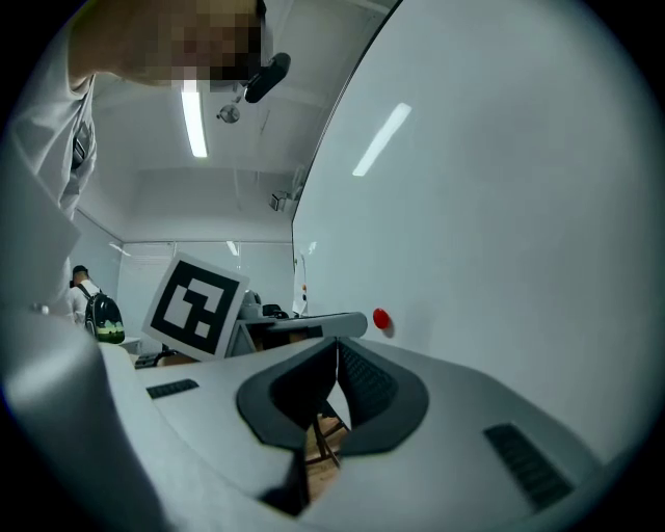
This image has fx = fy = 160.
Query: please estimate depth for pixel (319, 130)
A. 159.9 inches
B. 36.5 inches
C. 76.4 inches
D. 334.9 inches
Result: C
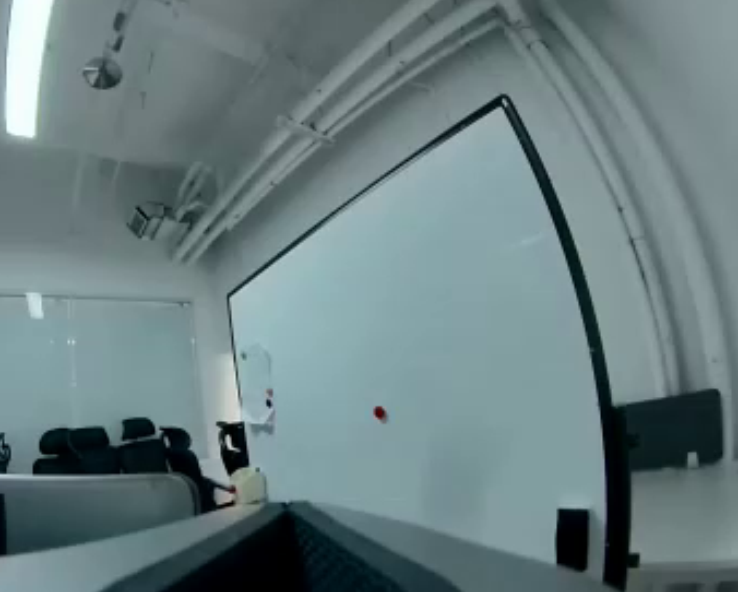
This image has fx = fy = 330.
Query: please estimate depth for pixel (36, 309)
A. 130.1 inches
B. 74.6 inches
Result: B
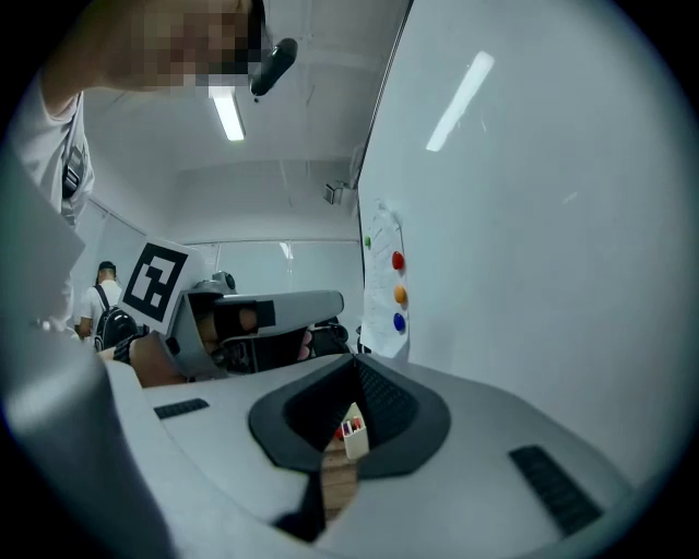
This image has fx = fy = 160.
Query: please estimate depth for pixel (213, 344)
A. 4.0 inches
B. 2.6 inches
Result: A
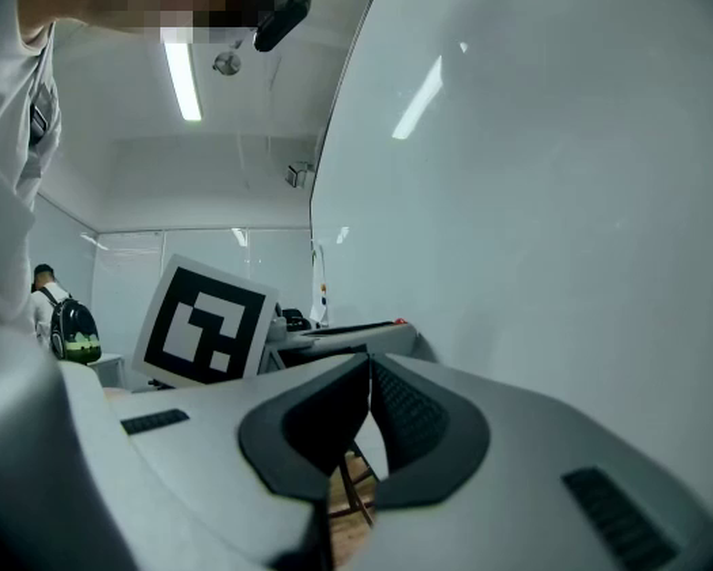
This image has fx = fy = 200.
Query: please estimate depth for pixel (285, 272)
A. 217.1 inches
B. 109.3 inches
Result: B
